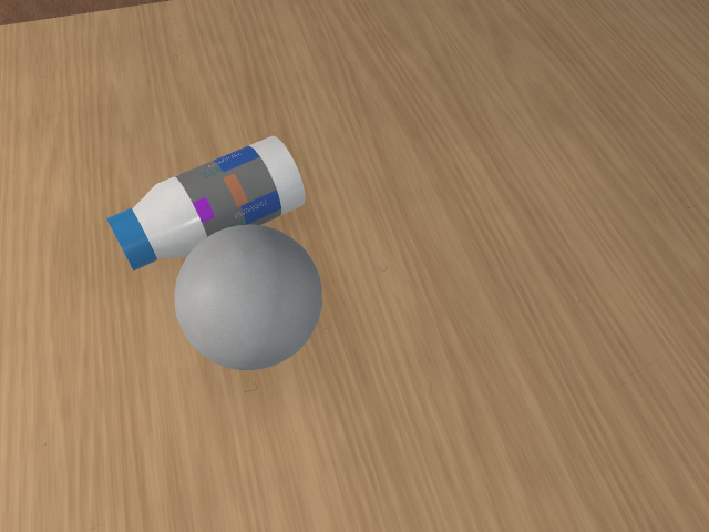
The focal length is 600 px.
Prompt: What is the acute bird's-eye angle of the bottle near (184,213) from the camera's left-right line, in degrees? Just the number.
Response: 33

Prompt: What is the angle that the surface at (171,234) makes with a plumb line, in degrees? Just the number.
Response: 28

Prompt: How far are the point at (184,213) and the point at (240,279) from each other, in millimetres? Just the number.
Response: 74

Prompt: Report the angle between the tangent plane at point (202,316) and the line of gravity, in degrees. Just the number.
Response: 37

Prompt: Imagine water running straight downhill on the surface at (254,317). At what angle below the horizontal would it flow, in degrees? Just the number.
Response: 50

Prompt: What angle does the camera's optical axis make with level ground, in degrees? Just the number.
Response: 55

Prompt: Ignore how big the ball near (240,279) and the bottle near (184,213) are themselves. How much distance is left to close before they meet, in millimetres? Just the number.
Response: 18

